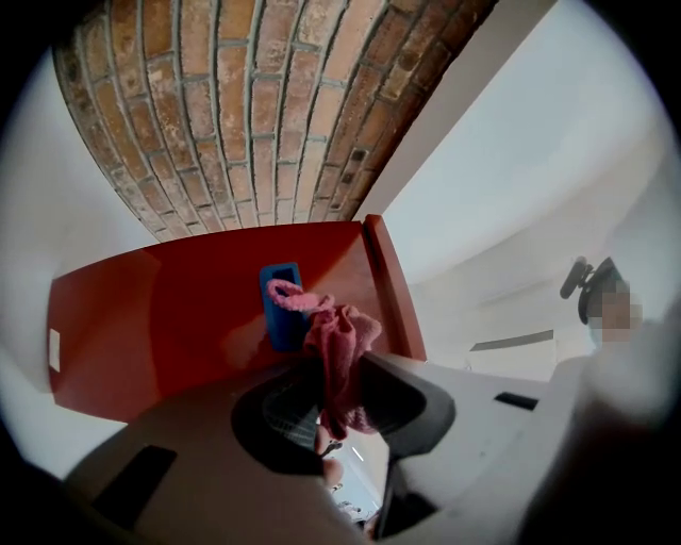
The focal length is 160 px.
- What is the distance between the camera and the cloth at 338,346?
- Approximately 8.9 centimetres.
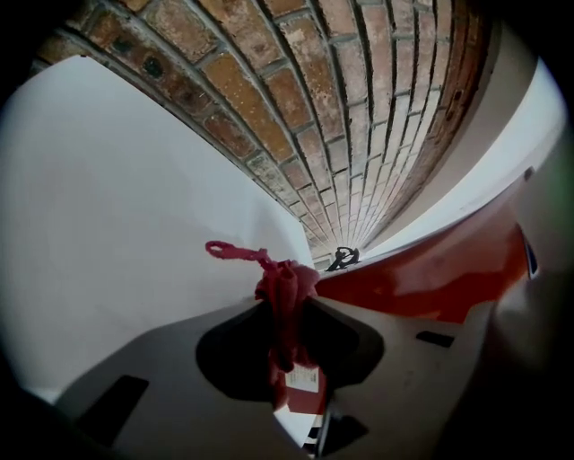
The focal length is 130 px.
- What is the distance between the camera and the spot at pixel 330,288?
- Approximately 12.5 centimetres.
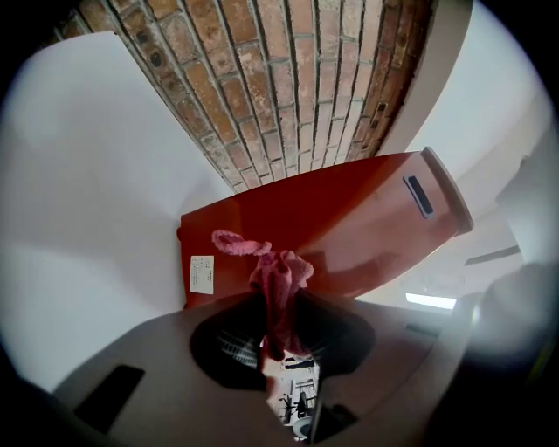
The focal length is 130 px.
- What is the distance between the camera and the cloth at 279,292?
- Approximately 8.8 centimetres.
